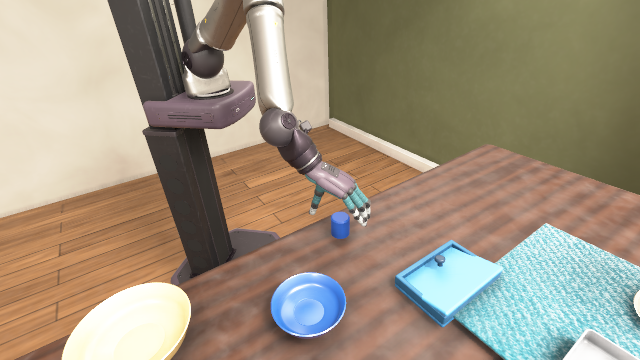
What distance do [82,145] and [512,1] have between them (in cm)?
291.0

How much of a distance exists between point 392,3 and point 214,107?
6.519 ft

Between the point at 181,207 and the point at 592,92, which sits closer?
the point at 181,207

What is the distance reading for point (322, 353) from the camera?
0.499m

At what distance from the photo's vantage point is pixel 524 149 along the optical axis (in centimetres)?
187.0

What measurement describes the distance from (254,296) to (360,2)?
262.7cm

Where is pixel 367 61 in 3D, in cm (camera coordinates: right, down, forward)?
(41.1, -102.6, 271.6)

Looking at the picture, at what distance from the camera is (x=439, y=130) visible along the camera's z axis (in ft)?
7.635

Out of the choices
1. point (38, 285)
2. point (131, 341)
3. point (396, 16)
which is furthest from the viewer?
point (396, 16)

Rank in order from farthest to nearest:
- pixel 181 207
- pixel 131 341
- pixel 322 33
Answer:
pixel 322 33
pixel 181 207
pixel 131 341

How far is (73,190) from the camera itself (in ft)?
7.758

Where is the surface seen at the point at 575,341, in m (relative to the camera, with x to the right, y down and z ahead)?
(0.395, 0.250, 0.485)

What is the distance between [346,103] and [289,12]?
96.5 centimetres

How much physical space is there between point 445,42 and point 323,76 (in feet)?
4.598

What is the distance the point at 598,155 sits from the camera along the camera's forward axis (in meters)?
1.583

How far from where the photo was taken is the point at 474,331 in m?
0.505

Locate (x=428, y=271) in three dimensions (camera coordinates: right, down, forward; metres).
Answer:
(0.209, 0.177, 0.605)

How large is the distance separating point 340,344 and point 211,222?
0.863 m

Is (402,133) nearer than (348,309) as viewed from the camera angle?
No

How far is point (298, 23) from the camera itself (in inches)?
111.49

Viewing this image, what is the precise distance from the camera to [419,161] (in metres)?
2.507

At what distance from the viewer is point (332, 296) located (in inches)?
22.59

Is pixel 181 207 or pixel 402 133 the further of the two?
pixel 402 133
